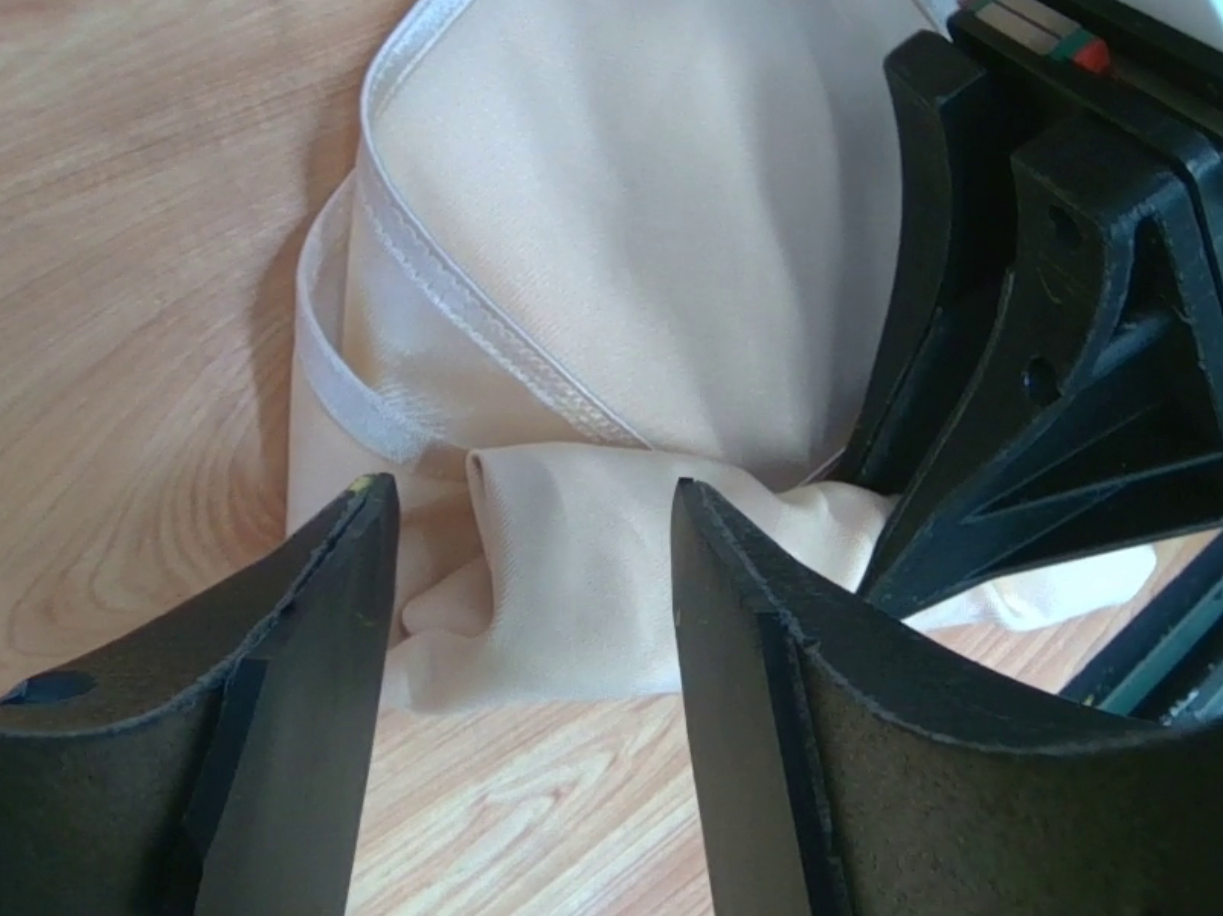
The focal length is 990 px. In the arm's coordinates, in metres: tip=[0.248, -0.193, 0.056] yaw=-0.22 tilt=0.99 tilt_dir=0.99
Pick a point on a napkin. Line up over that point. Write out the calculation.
Napkin: pixel (580, 567)
Spot straight below the gripper: (424, 485)
Error right in the picture ~ 0.021 m
Error up in the picture ~ -0.014 m
Picture right, in the arm's axes = (cos(yaw), sin(yaw)) = (cos(-0.22), sin(-0.22)) = (0.976, -0.218)
Picture up, in the arm's axes = (-sin(yaw), cos(yaw)) = (0.218, 0.976)
Move = error right * picture right + error up * picture up = 0.021 * (0.976, -0.218) + (-0.014) * (0.218, 0.976) = (0.017, -0.018) m
Goal = tip + move = (0.248, -0.193) + (0.017, -0.018) = (0.265, -0.211) m
Length of the move = sqrt(0.017**2 + (-0.018)**2) = 0.025 m
Lined up already (within 0.02 m)? 0.025 >= 0.02, so no
